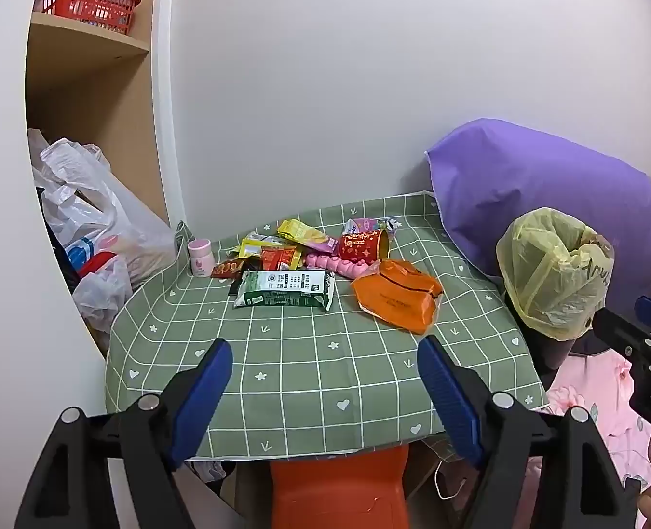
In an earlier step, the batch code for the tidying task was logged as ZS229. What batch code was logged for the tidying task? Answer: ZS229
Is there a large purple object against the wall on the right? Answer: Yes, a big, puffy purple object is against the wall on the right.
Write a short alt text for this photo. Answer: Colorful snack packets and small items sit on a cloth-covered table in front of black robot grippers with blue pads.
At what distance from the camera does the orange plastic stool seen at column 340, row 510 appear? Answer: 55.4 centimeters
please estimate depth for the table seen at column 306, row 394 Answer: 33.3 centimeters
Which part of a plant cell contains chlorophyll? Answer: The chloroplasts
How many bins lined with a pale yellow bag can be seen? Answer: One
